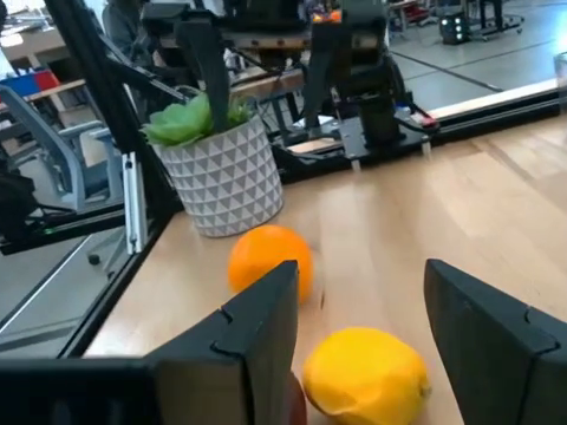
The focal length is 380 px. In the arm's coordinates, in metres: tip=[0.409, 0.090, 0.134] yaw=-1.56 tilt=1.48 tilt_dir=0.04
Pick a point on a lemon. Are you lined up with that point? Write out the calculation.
Lemon: at (364, 372)
Spot straight below the gripper: below the image
Error right in the image: about -0.020 m
Error up in the image: about 0.057 m
Image right, in the arm's axes = (cos(yaw), sin(yaw)) = (cos(-1.56), sin(-1.56)) = (0.011, -1.000)
Image up, in the arm's axes = (-sin(yaw), cos(yaw)) = (1.000, 0.011)
Move = error right * image right + error up * image up = -0.020 * (0.011, -1.000) + 0.057 * (1.000, 0.011) = (0.057, 0.021) m
New position = tip + move = (0.409, 0.090) + (0.057, 0.021) = (0.466, 0.111) m
Distance to move = sqrt(0.057^2 + 0.021^2) = 0.061 m
Lined up (within 0.02 m)? 0.061 >= 0.02, so no
